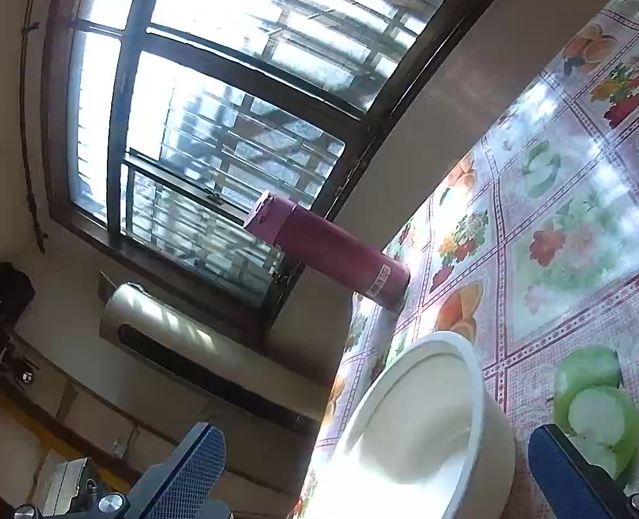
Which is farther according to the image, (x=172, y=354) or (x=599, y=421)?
(x=172, y=354)

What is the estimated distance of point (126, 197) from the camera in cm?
190.2

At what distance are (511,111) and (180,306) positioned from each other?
2.049m

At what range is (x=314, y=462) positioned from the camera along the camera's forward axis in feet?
1.302

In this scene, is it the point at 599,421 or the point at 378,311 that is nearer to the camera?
the point at 599,421

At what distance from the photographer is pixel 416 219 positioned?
54.3 centimetres

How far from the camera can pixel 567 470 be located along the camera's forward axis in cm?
6.2

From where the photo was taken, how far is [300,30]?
44.39 inches

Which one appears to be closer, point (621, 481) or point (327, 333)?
point (621, 481)

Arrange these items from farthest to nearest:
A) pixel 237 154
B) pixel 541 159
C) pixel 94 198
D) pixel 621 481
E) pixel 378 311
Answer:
pixel 94 198, pixel 237 154, pixel 378 311, pixel 541 159, pixel 621 481

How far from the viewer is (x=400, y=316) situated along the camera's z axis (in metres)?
0.419

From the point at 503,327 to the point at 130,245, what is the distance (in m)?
2.319

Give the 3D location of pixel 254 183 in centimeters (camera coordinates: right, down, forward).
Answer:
(-29.6, -34.5, 161.0)

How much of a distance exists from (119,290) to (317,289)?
3.739ft

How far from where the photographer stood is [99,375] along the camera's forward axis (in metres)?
1.763

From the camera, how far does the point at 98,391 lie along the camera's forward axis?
5.616ft

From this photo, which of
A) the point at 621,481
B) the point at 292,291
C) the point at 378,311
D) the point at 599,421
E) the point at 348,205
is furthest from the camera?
the point at 292,291

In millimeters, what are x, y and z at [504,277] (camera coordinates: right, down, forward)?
(136, 10, 245)

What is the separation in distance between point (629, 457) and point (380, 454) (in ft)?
0.533

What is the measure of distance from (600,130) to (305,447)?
2.186 metres

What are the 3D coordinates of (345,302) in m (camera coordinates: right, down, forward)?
(0.119, 0.196, 1.672)

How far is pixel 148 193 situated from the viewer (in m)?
1.826

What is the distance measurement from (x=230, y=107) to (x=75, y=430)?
6.126 ft
